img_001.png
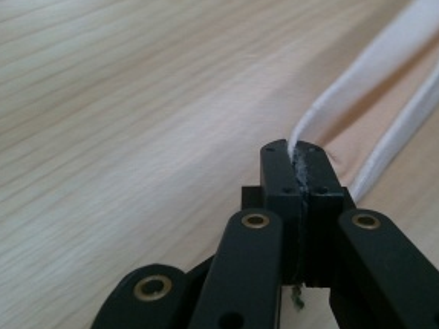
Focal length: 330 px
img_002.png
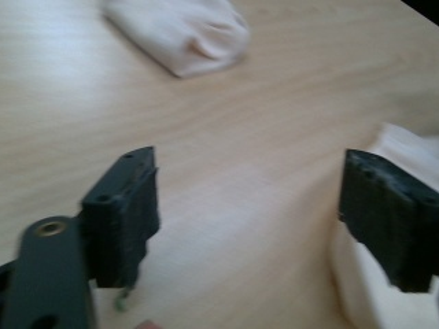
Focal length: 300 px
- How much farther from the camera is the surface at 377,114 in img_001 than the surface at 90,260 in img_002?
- 69 mm
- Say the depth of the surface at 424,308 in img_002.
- 122 mm
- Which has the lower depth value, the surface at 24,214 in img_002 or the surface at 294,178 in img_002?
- the surface at 24,214 in img_002
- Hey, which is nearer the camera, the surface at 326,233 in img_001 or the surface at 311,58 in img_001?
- the surface at 326,233 in img_001
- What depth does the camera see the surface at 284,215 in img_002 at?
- 152 mm
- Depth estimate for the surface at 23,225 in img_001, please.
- 104 mm
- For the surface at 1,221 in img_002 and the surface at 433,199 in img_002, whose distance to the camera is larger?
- the surface at 1,221 in img_002
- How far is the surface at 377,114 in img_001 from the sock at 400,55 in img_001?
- 37 mm
